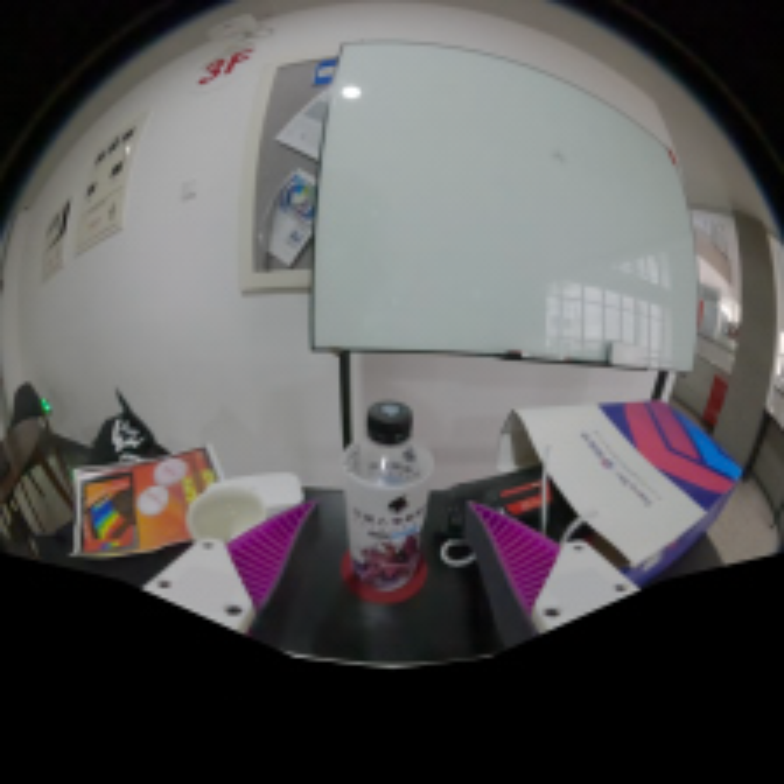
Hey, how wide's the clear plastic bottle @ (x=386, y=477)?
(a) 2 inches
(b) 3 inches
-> (a) 2 inches
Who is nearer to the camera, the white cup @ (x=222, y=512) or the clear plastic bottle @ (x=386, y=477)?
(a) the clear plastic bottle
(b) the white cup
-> (a) the clear plastic bottle
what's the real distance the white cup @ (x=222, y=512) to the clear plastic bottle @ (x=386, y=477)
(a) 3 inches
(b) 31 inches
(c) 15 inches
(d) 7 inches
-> (d) 7 inches
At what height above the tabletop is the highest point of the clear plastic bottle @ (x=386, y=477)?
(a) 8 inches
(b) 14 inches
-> (a) 8 inches
